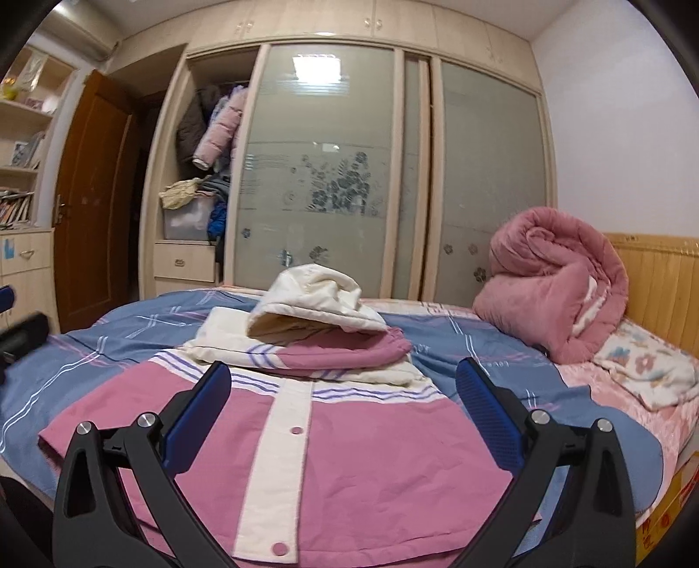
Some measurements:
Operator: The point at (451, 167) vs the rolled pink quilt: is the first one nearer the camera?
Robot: no
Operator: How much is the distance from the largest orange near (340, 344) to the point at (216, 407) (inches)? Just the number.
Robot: largest orange not found
